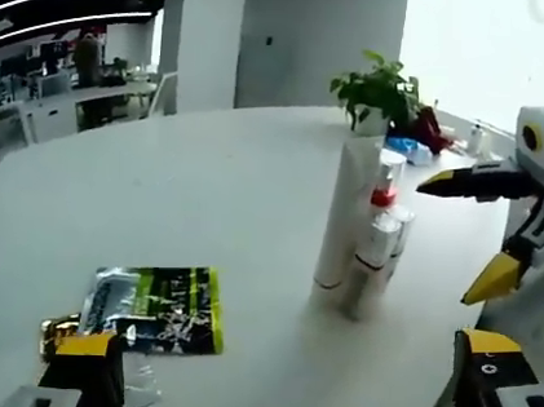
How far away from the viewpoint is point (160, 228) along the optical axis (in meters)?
0.39

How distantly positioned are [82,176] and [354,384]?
2.122ft

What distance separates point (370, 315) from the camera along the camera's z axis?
0.28 metres

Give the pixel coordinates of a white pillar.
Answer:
(202, 22)

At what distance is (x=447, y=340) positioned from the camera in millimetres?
240

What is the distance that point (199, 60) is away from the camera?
8.285 ft

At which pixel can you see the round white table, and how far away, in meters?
(194,185), 0.520 meters

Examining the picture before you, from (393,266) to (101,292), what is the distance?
330 mm

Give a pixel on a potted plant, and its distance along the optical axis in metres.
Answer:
[377,94], 0.908 metres

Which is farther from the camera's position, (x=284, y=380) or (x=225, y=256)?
(x=225, y=256)

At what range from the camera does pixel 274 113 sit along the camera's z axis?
124.4 cm

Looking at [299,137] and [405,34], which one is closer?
[299,137]

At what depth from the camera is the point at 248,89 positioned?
3515 millimetres

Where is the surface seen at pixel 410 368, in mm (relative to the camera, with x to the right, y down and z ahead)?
(138, 168, 214)

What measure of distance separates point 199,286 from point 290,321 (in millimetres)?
111

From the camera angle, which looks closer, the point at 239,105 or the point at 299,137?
the point at 299,137

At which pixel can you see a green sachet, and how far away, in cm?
(156, 309), 26.0 cm

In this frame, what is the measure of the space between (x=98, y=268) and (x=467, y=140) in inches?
96.96

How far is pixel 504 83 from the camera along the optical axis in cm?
145.7

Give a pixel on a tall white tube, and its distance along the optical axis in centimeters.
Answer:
(341, 216), 23.1 centimeters

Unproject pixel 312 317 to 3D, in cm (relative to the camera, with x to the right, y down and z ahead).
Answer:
(4.2, 12.3, 27.6)

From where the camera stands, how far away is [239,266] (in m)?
0.34
